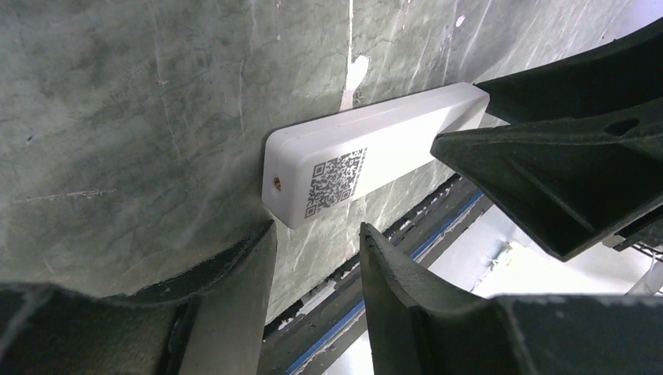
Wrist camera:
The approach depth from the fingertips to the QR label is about 6 mm.
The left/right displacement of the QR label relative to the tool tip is 9 mm to the right.
